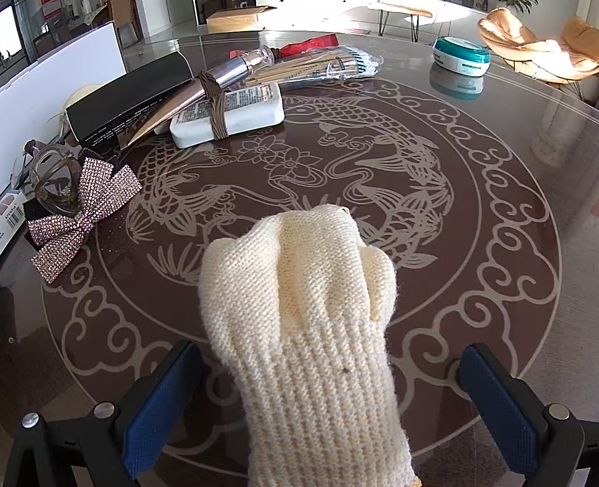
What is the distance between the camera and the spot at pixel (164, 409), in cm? 7.8 cm
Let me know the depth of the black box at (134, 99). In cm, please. 19.0 cm
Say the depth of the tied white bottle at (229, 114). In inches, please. 8.0 in
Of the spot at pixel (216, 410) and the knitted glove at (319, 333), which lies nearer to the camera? The knitted glove at (319, 333)
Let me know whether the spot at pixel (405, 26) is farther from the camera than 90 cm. Yes
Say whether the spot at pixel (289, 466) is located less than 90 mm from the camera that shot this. Yes
